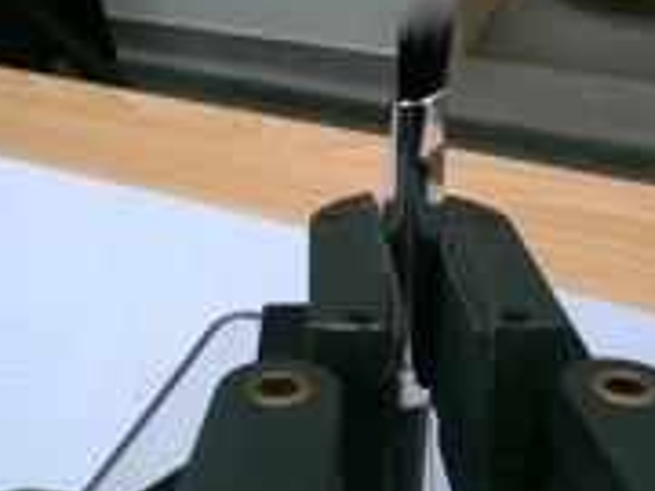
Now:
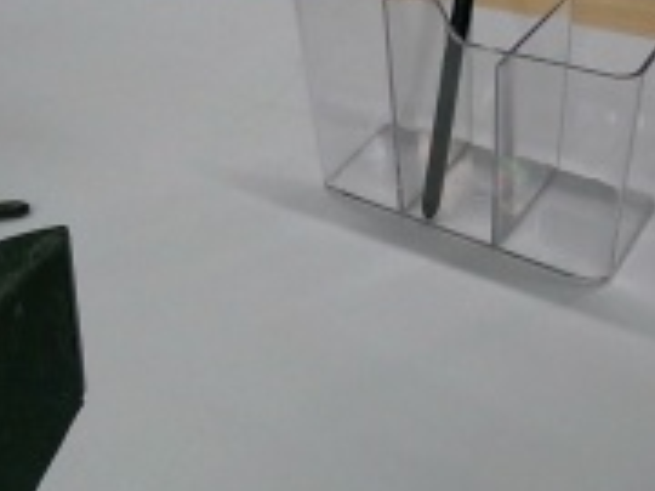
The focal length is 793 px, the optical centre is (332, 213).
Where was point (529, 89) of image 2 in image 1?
out of view
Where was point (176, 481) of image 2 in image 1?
out of view
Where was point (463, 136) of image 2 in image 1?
out of view
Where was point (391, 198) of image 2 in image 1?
out of view
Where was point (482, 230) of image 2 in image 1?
out of view
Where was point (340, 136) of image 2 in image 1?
out of view
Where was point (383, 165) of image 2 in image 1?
out of view
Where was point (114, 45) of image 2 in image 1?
out of view
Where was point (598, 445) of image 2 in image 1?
out of view
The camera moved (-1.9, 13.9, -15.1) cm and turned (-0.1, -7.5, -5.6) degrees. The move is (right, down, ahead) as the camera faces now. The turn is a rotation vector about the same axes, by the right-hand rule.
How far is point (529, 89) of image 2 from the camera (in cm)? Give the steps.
Match in image 1: out of view, so can't triangulate
Depth ≈ 24.7 cm
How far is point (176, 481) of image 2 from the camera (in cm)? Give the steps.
Match in image 1: out of view, so can't triangulate
Depth ≈ 23.8 cm
